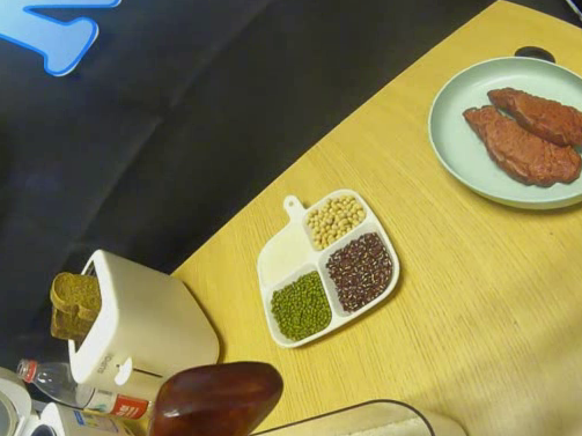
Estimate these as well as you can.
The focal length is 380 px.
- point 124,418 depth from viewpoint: 15.4 inches
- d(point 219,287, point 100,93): 14.9 inches
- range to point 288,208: 18.9 inches
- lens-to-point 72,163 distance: 20.4 inches
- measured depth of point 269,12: 18.8 inches
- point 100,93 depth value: 18.7 inches
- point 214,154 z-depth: 23.3 inches
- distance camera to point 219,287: 20.7 inches
